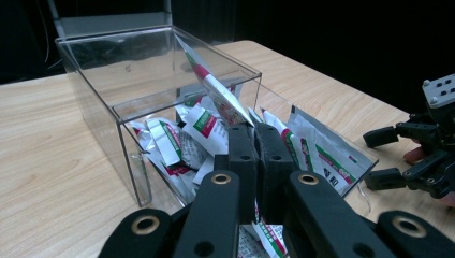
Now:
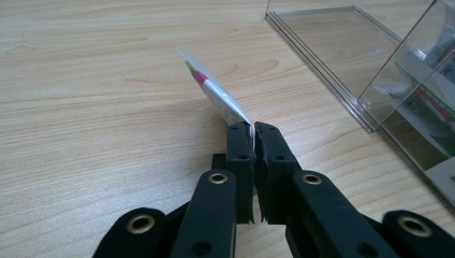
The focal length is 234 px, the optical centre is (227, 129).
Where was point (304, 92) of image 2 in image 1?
[94, 185]
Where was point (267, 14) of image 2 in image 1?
[83, 115]
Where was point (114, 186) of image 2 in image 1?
out of view
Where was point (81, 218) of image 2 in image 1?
out of view
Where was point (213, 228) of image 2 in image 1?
on the gripper
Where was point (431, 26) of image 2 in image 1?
[117, 139]
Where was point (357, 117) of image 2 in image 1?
[133, 196]
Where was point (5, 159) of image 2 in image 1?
out of view
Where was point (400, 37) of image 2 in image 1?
hidden
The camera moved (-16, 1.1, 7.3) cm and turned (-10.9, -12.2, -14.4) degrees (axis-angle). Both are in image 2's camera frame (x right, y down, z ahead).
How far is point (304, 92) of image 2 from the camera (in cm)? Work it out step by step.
Match in image 1: (94, 185)
Lens distortion: small
With the camera's turn undone = (94, 185) rotated by (10.9, 12.2, 14.4) degrees = (151, 112)
Shift in x = 151 - 304 = -153 px
Pixels from centre = 151 - 227 = -76 px
Depth = (focal length * move right - pixels from centre * move ahead) / shift = (234 * (-16) - (-76) * 7.3) / (-153) = (-3744 - (-554.8)) / (-153) = -3189.2 / (-153) = 20.8 cm
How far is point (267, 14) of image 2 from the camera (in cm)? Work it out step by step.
Match in image 1: (83, 115)
Lens distortion: small
With the camera's turn undone = (83, 115) rotated by (10.9, 12.2, 14.4) degrees = (153, 45)
Shift in x = 153 - 267 = -114 px
Pixels from centre = 153 - 227 = -74 px
Depth = (focal length * move right - pixels from centre * move ahead) / shift = (234 * (-16) - (-74) * 7.3) / (-114) = (-3744 - (-540.2)) / (-114) = -3203.8 / (-114) = 28.1 cm
